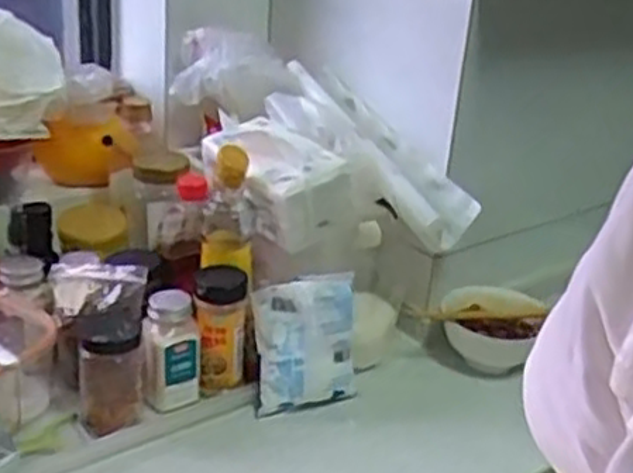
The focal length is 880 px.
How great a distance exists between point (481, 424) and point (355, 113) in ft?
1.337

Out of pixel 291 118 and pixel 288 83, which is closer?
pixel 291 118

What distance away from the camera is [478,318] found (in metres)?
1.006

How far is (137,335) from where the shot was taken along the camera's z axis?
82.2cm

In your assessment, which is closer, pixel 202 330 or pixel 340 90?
pixel 202 330

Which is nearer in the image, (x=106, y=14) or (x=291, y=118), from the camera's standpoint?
(x=291, y=118)

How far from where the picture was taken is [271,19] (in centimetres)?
113.4

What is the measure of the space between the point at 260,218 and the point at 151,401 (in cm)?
21.3

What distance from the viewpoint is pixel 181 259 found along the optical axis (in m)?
0.974

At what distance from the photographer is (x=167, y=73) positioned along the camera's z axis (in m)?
1.097

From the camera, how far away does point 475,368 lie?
1.006 meters

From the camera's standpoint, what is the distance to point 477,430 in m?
0.897

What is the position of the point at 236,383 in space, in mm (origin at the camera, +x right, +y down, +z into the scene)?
(-85, 156, 927)

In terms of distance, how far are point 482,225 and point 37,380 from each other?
549 mm

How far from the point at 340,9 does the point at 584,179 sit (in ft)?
1.337

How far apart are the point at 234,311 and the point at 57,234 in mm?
244

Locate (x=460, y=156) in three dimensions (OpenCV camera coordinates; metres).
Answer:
(0.161, -0.089, 0.981)

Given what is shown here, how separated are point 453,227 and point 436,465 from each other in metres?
0.258

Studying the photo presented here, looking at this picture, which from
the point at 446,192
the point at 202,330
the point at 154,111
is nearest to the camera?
the point at 202,330

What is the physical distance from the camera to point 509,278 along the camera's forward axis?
116.8 cm

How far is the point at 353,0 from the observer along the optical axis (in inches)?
41.98

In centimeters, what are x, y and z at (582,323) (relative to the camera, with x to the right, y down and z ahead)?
(8.8, 2.9, 28.9)

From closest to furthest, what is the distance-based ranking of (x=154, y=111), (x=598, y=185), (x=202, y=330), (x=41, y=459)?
(x=41, y=459), (x=202, y=330), (x=154, y=111), (x=598, y=185)
